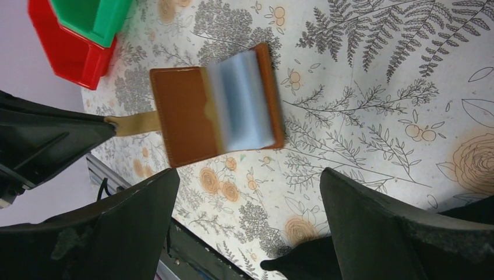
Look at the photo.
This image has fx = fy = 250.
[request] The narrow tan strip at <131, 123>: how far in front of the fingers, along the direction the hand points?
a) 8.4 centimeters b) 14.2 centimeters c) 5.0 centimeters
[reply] a)
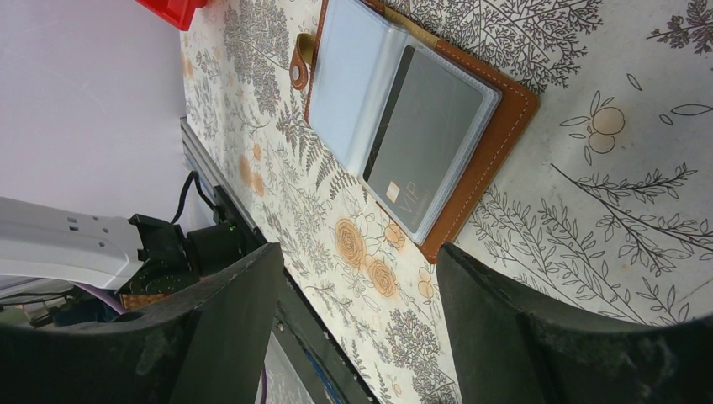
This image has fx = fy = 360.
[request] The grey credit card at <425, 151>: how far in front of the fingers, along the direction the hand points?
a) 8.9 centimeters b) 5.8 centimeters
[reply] b)
